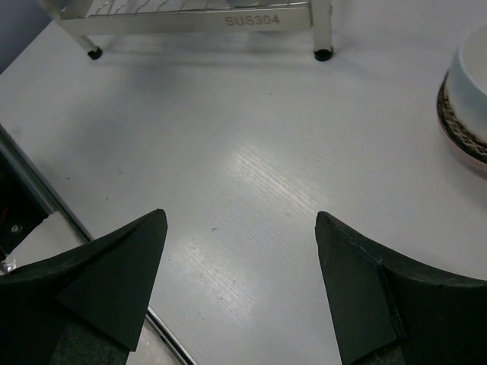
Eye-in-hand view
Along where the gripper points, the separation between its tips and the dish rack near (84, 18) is 36.7 centimeters.
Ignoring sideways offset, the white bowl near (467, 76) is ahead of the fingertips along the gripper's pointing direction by 10.3 centimeters.
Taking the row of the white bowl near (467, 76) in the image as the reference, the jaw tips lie below it.
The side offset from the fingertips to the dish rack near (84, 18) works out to 23.5 centimeters left.
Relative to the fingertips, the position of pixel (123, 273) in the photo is lower.
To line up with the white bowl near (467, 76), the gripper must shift right.
